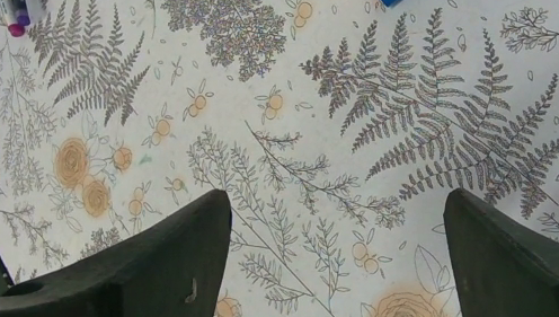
Query: Depth reading at the point at (521, 114)?
Result: Approximately 9.0 inches.
Query: Identify whichever of the point at (14, 93) and the point at (358, 309) lies farther from the camera.
Result: The point at (14, 93).
Query: Farther one, the point at (129, 208) or the point at (249, 237)?
Result: The point at (129, 208).
